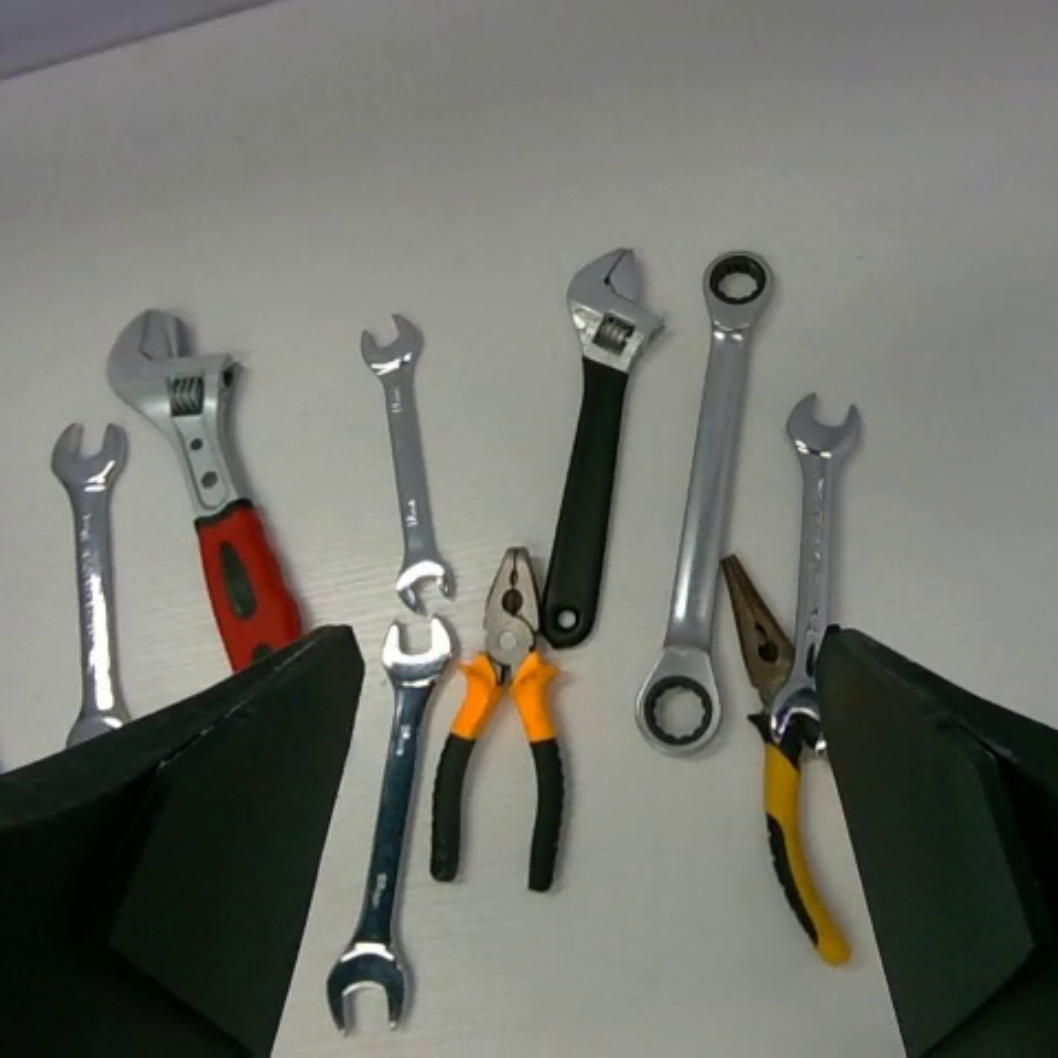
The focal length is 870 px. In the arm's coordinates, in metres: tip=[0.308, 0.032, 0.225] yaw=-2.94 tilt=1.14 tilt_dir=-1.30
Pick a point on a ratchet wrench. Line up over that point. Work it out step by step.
Ratchet wrench: at (702, 503)
Spot straight below the gripper: (671, 723)
Gap right in the image ≈ 0.016 m
Gap up in the image ≈ 0.094 m
Image right, in the arm's axes = (cos(yaw), sin(yaw)) = (cos(-2.94), sin(-2.94)) = (-0.980, -0.200)
Image up, in the arm's axes = (-sin(yaw), cos(yaw)) = (0.200, -0.980)
Move = gap right · image right + gap up · image up = 0.016 · (-0.980, -0.200) + 0.094 · (0.200, -0.980) = (0.003, -0.095) m
Target = tip + move = (0.308, 0.032) + (0.003, -0.095) = (0.311, -0.063) m
Distance to move = √(0.003² + (-0.095)²) = 0.095 m
Lined up to begin with (within 0.02 m)? 0.095 ≥ 0.02, so no
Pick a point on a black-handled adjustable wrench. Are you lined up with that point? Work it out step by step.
Black-handled adjustable wrench: at (587, 472)
Spot straight below the gripper: (671, 723)
Gap right in the image ≈ -0.034 m
Gap up in the image ≈ 0.109 m
Image right, in the arm's axes = (cos(yaw), sin(yaw)) = (cos(-2.94), sin(-2.94)) = (-0.980, -0.200)
Image up, in the arm's axes = (-sin(yaw), cos(yaw)) = (0.200, -0.980)
Move = gap right · image right + gap up · image up = -0.034 · (-0.980, -0.200) + 0.109 · (0.200, -0.980) = (0.055, -0.100) m
Target = tip + move = (0.308, 0.032) + (0.055, -0.100) = (0.363, -0.068) m
Distance to move = √(0.055² + (-0.100)²) = 0.114 m
Lined up (within 0.02 m)? 0.114 ≥ 0.02, so no
